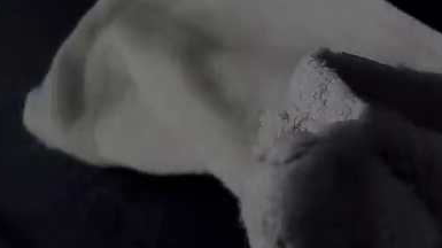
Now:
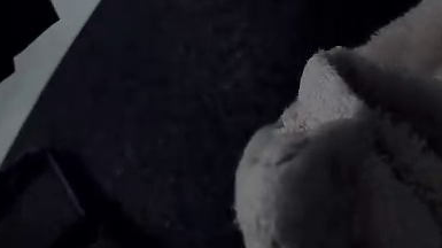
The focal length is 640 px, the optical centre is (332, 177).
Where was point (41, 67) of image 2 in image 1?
out of view
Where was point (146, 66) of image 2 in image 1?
out of view
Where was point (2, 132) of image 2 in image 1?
out of view
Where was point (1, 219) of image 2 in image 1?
out of view
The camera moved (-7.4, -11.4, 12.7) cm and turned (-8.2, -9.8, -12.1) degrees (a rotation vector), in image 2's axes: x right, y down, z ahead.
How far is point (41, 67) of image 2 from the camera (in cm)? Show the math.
In image 1: out of view, so can't triangulate
Depth by eye ≈ 50.4 cm
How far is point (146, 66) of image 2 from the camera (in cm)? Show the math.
In image 1: out of view, so can't triangulate
Depth by eye ≈ 36.9 cm
